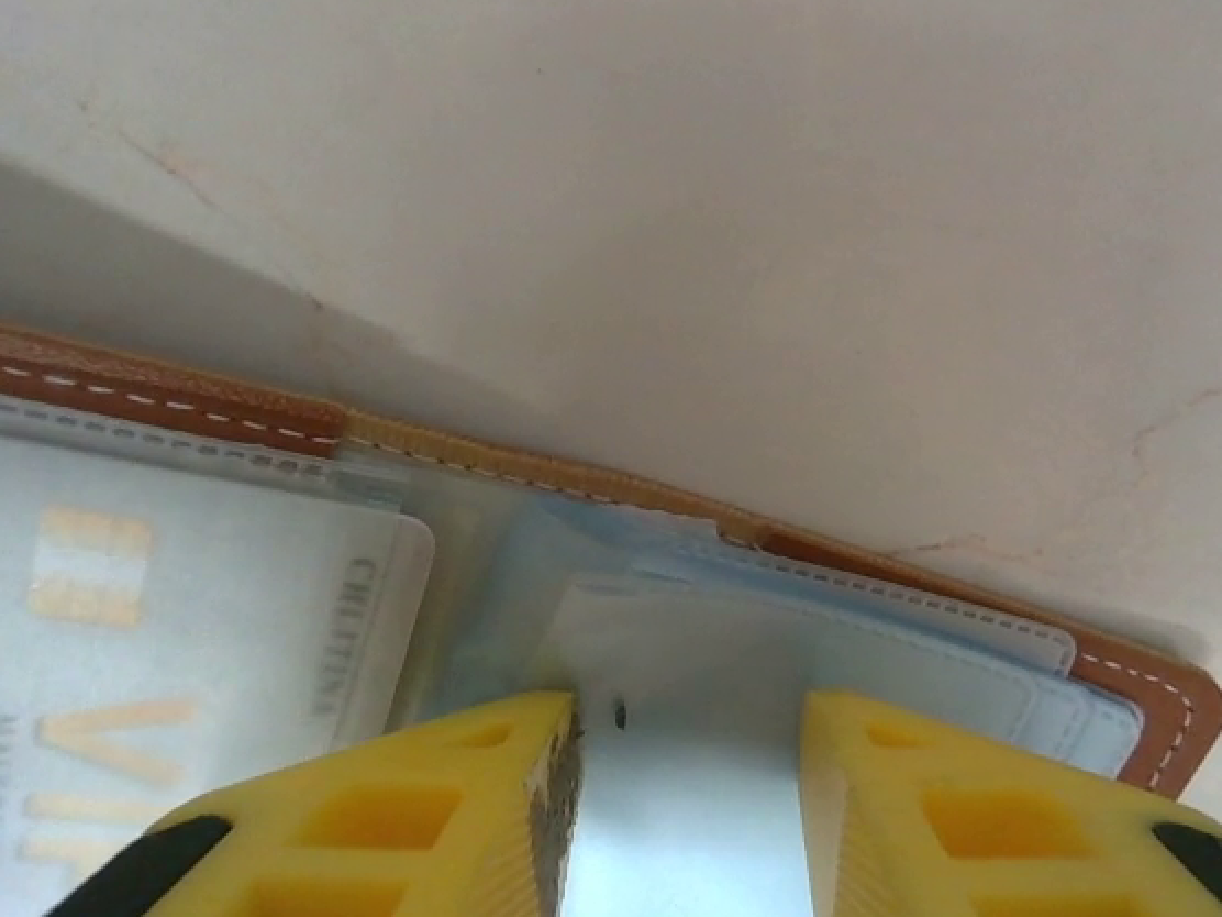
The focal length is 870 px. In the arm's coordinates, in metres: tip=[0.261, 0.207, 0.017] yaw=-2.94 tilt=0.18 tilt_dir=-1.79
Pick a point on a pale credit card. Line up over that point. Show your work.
Pale credit card: pixel (689, 827)
Going straight down, the gripper lands at: (685, 729)
Error right in the picture: about 0.001 m
Error up in the picture: about -0.010 m
Picture right, in the arm's axes = (cos(yaw), sin(yaw)) = (cos(-2.94), sin(-2.94)) = (-0.980, -0.200)
Picture up, in the arm's axes = (-sin(yaw), cos(yaw)) = (0.200, -0.980)
Move = error right * picture right + error up * picture up = 0.001 * (-0.980, -0.200) + (-0.010) * (0.200, -0.980) = (-0.003, 0.010) m
New position = tip + move = (0.261, 0.207) + (-0.003, 0.010) = (0.258, 0.217) m
Distance to move = sqrt((-0.003)^2 + 0.010^2) = 0.010 m
Lined up before the move (within 0.02 m)? 0.010 < 0.02, so yes
